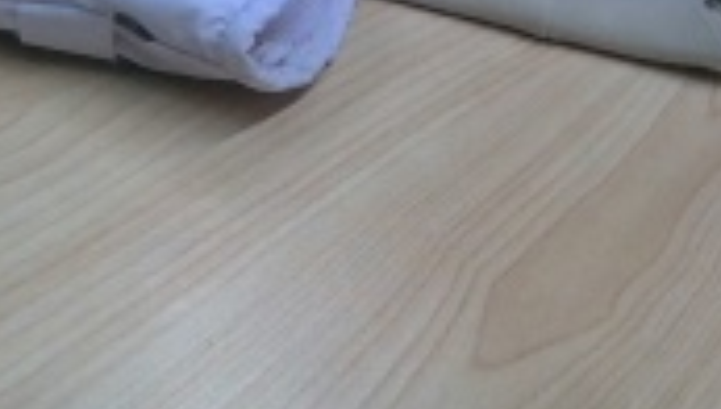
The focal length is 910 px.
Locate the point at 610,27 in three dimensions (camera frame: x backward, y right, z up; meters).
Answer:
(-0.287, 0.079, 0.056)

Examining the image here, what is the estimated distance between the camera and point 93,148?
217mm

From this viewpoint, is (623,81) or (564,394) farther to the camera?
(623,81)

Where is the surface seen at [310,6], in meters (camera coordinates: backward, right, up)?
(-0.240, -0.014, 0.053)

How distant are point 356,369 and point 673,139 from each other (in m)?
0.124

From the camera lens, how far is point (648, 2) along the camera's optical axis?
0.305 metres

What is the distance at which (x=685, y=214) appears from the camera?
22.3 centimetres

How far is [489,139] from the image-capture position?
24.0 centimetres

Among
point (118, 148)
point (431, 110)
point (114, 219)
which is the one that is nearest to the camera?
point (114, 219)

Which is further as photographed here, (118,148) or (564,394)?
(118,148)

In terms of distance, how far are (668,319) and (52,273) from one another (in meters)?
0.127

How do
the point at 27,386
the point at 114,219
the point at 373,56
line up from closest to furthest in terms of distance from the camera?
the point at 27,386
the point at 114,219
the point at 373,56

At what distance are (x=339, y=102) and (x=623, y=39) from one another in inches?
3.88

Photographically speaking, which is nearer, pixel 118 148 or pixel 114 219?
pixel 114 219

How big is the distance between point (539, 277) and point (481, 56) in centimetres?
9.7

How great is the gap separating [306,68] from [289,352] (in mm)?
91

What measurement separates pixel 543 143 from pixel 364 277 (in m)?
0.074

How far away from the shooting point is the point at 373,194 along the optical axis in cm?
21.6

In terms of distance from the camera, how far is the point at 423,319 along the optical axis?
185mm

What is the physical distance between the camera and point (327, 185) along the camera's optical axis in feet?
0.709

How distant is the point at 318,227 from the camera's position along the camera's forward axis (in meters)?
0.204

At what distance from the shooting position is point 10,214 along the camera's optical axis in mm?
195

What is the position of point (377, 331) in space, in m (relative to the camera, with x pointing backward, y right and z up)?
(-0.181, 0.003, -0.024)
